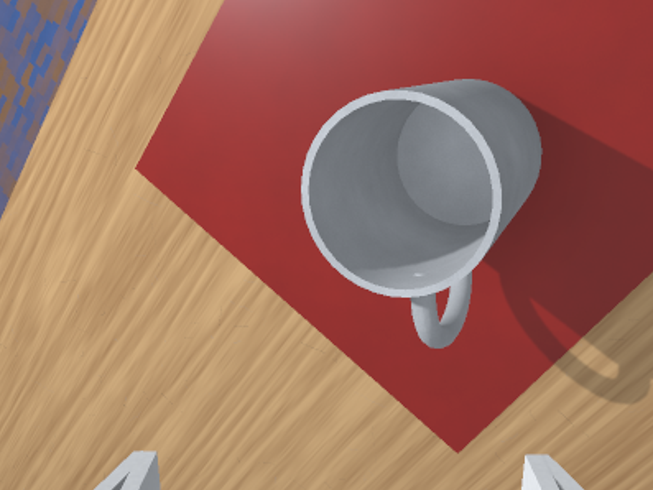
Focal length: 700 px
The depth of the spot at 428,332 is 27.8 cm.
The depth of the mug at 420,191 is 36.2 cm.
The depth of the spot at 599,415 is 35.8 cm.
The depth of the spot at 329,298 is 40.2 cm.
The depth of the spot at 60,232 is 46.9 cm.
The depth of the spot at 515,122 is 29.5 cm.
